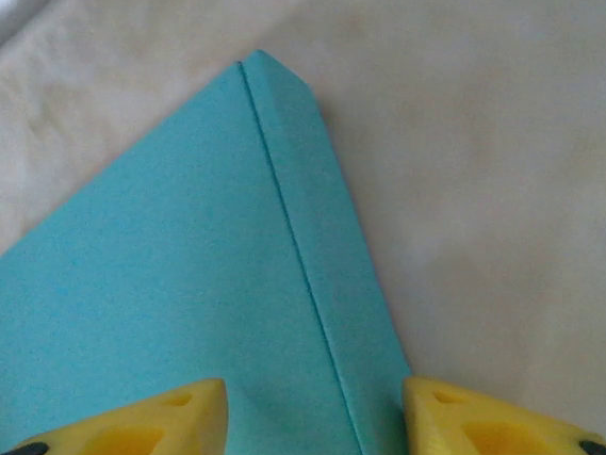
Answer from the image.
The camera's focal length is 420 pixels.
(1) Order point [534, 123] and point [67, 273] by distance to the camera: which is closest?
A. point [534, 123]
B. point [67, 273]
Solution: A
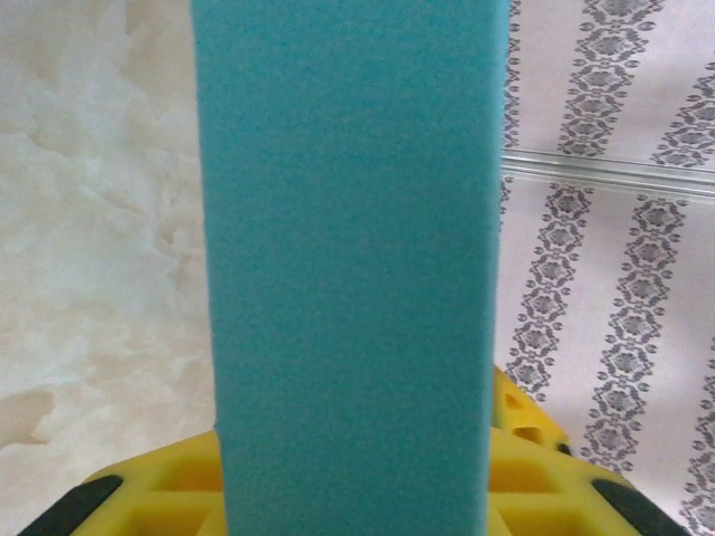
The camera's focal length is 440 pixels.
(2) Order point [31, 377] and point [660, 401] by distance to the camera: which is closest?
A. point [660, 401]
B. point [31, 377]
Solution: B
